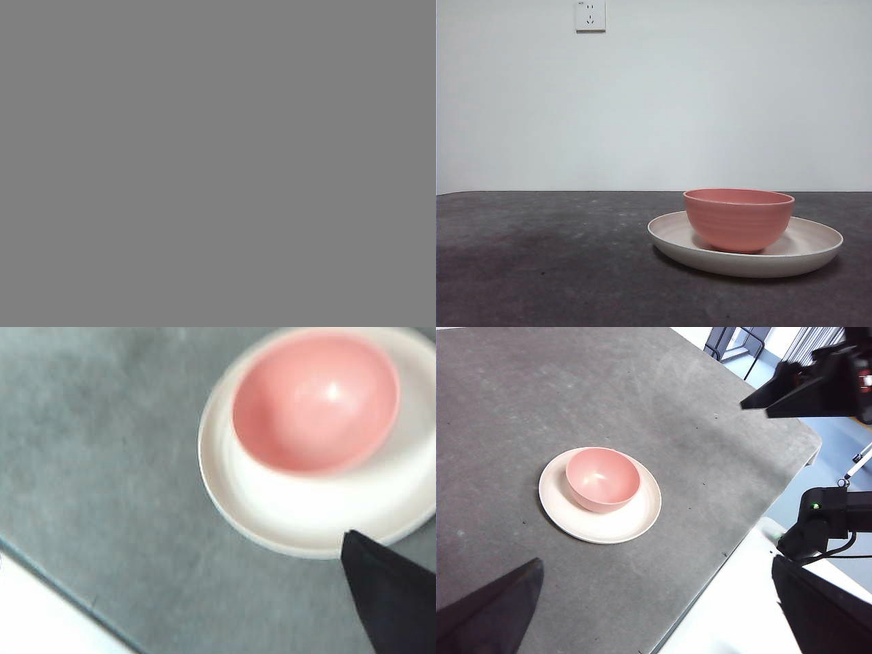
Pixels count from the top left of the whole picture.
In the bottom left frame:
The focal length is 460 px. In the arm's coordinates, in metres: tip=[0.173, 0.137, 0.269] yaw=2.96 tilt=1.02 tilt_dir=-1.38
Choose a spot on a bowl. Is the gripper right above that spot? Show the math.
Bowl: at (315, 398)
Where the gripper would land: (364, 651)
Error right in the picture ~ 0.003 m
Error up in the picture ~ 0.196 m
Picture right, in the arm's axes = (cos(yaw), sin(yaw)) = (cos(2.96), sin(2.96)) = (-0.984, 0.181)
Picture up, in the arm's axes = (-sin(yaw), cos(yaw)) = (-0.181, -0.984)
Move = error right * picture right + error up * picture up = 0.003 * (-0.984, 0.181) + 0.196 * (-0.181, -0.984) = (-0.038, -0.192) m
Goal = tip + move = (0.173, 0.137) + (-0.038, -0.192) = (0.135, -0.055) m
Distance to move = sqrt((-0.038)**2 + (-0.192)**2) = 0.196 m
Lined up (within 0.02 m)? 0.196 >= 0.02, so no
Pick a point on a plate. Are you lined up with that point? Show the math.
Plate: at (329, 510)
Where the gripper would land: (364, 651)
Error right in the picture ~ -0.003 m
Error up in the picture ~ 0.096 m
Picture right, in the arm's axes = (cos(yaw), sin(yaw)) = (cos(2.96), sin(2.96)) = (-0.984, 0.181)
Picture up, in the arm's axes = (-sin(yaw), cos(yaw)) = (-0.181, -0.984)
Move = error right * picture right + error up * picture up = -0.003 * (-0.984, 0.181) + 0.096 * (-0.181, -0.984) = (-0.014, -0.095) m
Goal = tip + move = (0.173, 0.137) + (-0.014, -0.095) = (0.159, 0.042) m
Distance to move = sqrt((-0.014)**2 + (-0.095)**2) = 0.096 m
Lined up (within 0.02 m)? 0.096 >= 0.02, so no
